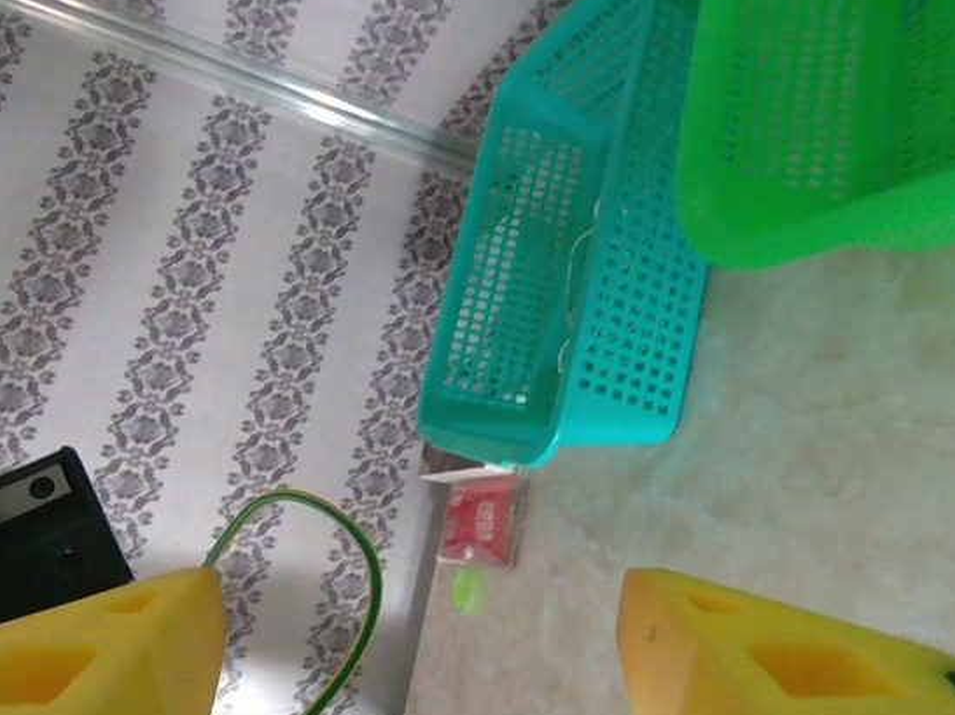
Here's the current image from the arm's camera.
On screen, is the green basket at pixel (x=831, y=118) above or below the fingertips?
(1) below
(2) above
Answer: (2)
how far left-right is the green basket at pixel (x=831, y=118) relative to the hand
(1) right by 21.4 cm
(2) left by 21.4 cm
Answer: (1)
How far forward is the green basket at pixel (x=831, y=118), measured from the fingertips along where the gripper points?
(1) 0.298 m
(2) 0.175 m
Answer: (1)
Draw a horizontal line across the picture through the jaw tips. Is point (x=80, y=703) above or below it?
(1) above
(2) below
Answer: (2)
